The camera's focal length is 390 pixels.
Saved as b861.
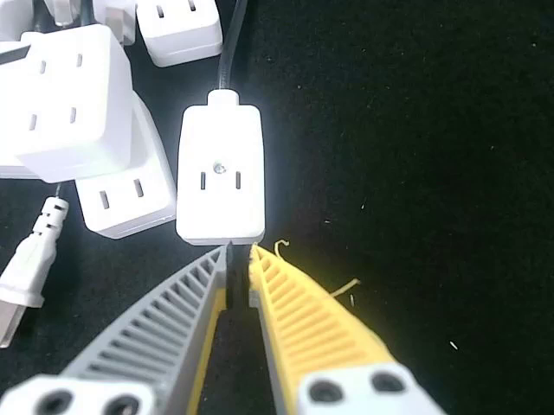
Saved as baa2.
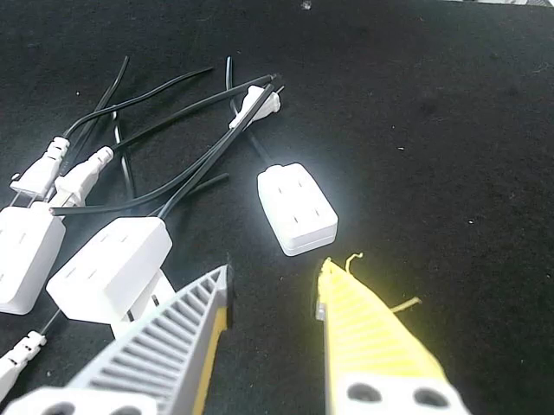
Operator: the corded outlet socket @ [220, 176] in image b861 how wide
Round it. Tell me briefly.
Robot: The corded outlet socket @ [220, 176] in image b861 is roughly 3 centimeters across.
